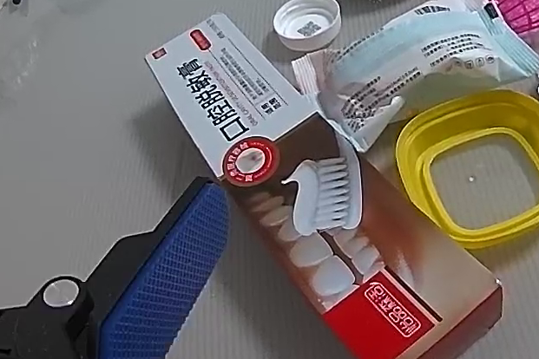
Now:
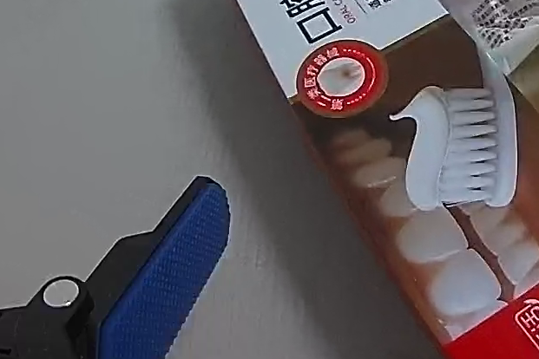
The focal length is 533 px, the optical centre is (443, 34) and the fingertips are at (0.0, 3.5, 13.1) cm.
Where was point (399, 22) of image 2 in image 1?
[285, 122]
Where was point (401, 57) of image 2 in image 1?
[287, 144]
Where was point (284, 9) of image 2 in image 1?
[210, 121]
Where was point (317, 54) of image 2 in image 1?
[234, 147]
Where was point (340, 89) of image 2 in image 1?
[250, 168]
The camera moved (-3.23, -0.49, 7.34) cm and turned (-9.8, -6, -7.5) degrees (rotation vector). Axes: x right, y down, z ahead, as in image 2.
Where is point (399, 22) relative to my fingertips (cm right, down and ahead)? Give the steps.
Match in image 1: (285, 122)
Lens distortion: too large to triangulate
Depth: about 15.0 cm
Right of the camera = (x - centre x) * depth / focal length = (399 - 443) * 15.0 / 533 = -1.2 cm
Down from the camera = (y - centre y) * depth / focal length = (22 - 34) * 15.0 / 533 = -0.3 cm
From the fingertips = (right, down, depth) - fingertips = (-1.2, -0.3, 15.0) - (0.0, 3.5, 13.1) = (-1.2, -3.8, 1.9) cm
Would the fingertips close on that exact spot? no
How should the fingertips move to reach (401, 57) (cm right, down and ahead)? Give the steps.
Match in image 1: (287, 144)
Lens distortion: too large to triangulate
Depth: about 14.2 cm
Right of the camera = (x - centre x) * depth / focal length = (401 - 443) * 14.2 / 533 = -1.1 cm
Down from the camera = (y - centre y) * depth / focal length = (57 - 34) * 14.2 / 533 = 0.6 cm
From the fingertips = (right, down, depth) - fingertips = (-1.1, 0.6, 14.2) - (0.0, 3.5, 13.1) = (-1.1, -2.9, 1.1) cm
Would the fingertips close on that exact spot? no
